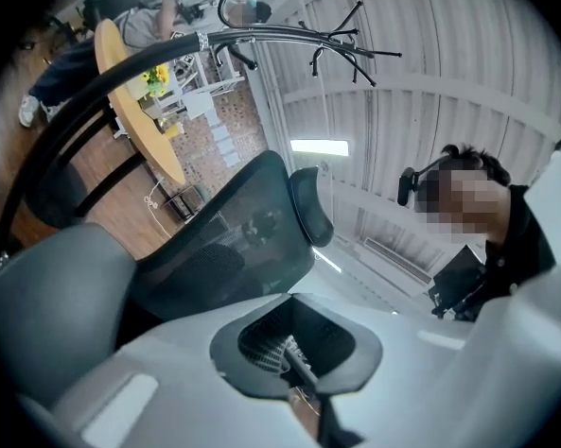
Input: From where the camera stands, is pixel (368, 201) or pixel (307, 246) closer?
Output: Pixel (307, 246)
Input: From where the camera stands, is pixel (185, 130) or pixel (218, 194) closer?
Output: Pixel (218, 194)
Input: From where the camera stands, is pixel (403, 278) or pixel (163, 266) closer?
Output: Pixel (163, 266)
